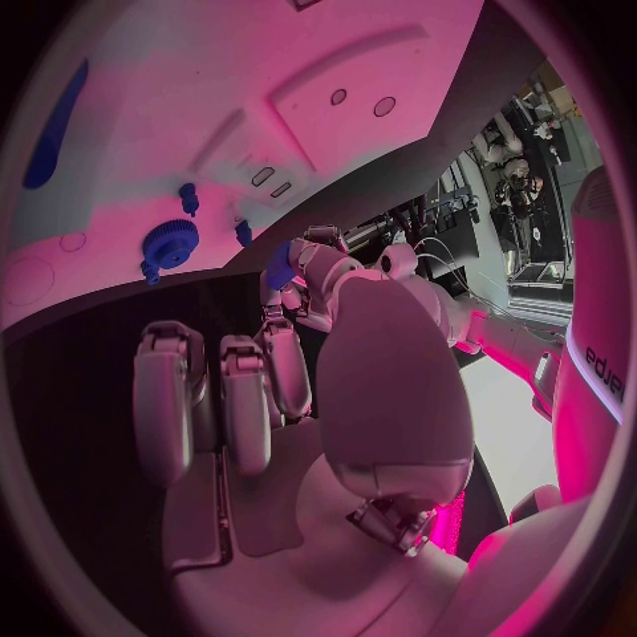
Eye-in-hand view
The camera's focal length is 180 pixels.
Can you tell how far the blue gear seen at (173,239) is from the camera? The depth is 135 mm.
Can you tell how far the surface at (212,220) is from the camera? The depth is 172 mm.
Can you tell how far the surface at (416,227) is from the camera? The depth is 604 mm.
